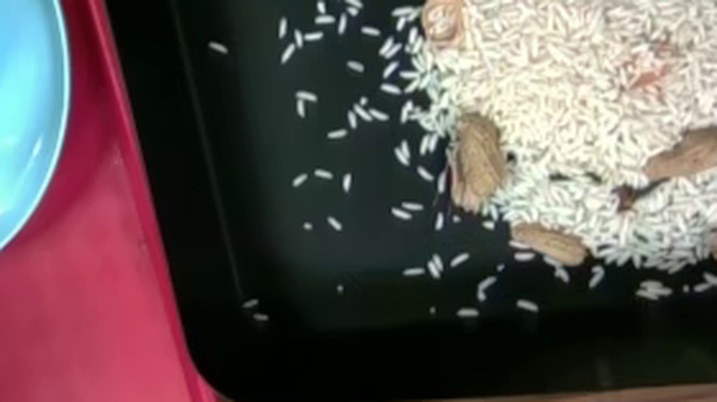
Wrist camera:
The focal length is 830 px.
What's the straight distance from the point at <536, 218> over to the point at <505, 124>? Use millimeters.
Best guess: 34mm.

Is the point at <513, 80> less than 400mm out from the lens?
yes

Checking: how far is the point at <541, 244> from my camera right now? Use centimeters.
Close to 29.8cm.

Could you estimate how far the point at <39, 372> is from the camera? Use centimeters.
Roughly 33.4cm.

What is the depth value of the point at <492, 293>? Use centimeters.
I'd estimate 30.6cm.

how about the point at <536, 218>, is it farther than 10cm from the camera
yes

